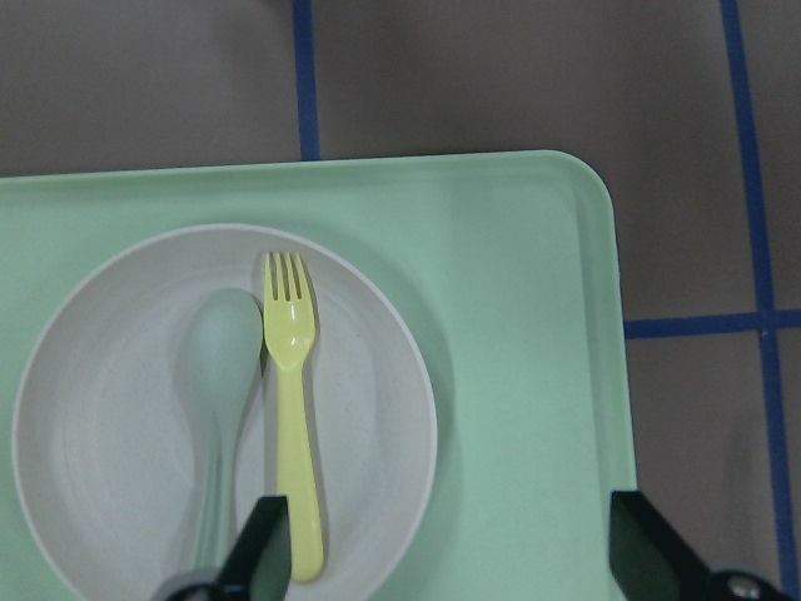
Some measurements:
1. Give me the fingertip distance to the spoon located at (219,377).
(A) 8.1 centimetres (B) 15.7 centimetres
B
2. So is the plate located at (377,415) left of the fingers, or right of them?
(A) left (B) right
A
3. From the camera, how far is the plate located at (377,415)?
(A) 57.3 centimetres (B) 29.9 centimetres (C) 8.2 centimetres (D) 15.6 centimetres
B
4. How far from the tips of my gripper is the fork located at (297,438)?
(A) 28.5 centimetres (B) 14.4 centimetres
B
